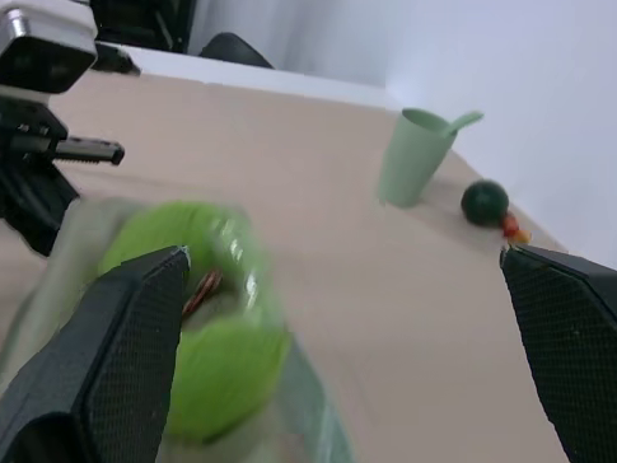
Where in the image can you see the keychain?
(204,290)

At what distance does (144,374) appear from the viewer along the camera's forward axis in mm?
79

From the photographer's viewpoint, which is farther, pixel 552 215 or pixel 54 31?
pixel 552 215

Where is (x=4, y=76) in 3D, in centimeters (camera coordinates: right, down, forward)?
(-14.5, -7.4, 23.3)

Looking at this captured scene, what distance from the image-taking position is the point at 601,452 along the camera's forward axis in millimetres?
75

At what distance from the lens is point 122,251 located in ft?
0.61

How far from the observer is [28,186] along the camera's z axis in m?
0.24

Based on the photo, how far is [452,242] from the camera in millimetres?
587

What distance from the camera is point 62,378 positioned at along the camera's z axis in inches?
2.44

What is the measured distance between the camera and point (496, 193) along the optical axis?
0.62 meters

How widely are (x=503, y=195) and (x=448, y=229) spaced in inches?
3.36

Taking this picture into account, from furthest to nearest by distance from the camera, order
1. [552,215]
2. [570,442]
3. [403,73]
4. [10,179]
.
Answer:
[403,73] → [552,215] → [10,179] → [570,442]

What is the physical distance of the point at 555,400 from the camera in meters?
0.09

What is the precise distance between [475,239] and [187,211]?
490 mm

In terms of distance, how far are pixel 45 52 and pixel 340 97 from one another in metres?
0.68

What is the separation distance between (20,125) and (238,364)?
17.6 cm

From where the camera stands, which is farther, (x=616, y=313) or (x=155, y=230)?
(x=155, y=230)

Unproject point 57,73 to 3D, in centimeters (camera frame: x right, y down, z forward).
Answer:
(-12.3, -7.8, 24.2)
